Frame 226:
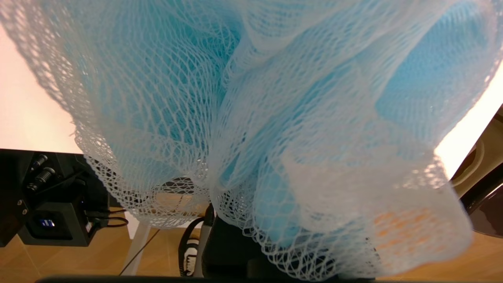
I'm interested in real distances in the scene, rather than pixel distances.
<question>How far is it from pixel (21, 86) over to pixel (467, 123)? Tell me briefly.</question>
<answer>They're about 48.2cm apart.</answer>
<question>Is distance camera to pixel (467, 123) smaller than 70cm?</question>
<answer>Yes</answer>
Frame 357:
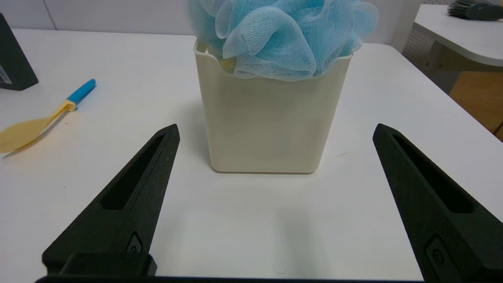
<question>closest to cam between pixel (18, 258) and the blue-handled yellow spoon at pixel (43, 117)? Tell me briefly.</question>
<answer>Pixel (18, 258) is nearer the lens.</answer>
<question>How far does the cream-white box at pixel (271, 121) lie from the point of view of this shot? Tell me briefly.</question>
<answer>Depth: 21.1cm.</answer>
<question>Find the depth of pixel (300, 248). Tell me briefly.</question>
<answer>Looks like 19.6cm.</answer>
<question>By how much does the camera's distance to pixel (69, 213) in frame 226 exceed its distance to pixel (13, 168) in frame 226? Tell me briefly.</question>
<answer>I'd say 8.1cm.</answer>
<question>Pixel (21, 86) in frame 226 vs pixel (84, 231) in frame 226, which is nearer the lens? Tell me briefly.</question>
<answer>Closer: pixel (21, 86) in frame 226</answer>
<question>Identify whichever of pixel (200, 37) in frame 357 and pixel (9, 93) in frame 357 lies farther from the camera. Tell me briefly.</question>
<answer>Pixel (9, 93) in frame 357 lies farther out.</answer>
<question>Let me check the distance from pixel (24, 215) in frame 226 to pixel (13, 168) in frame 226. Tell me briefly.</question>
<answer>Somewhere around 7.4cm.</answer>
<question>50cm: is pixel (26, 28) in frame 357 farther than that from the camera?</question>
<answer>Yes</answer>
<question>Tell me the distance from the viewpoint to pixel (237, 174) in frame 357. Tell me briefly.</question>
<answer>The camera is 25.7cm from pixel (237, 174) in frame 357.</answer>
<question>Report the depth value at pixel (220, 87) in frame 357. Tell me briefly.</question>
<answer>About 19.0cm.</answer>
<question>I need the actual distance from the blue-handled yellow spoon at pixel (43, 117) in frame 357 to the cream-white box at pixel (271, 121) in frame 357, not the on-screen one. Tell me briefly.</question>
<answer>That's roughly 31.4cm.</answer>
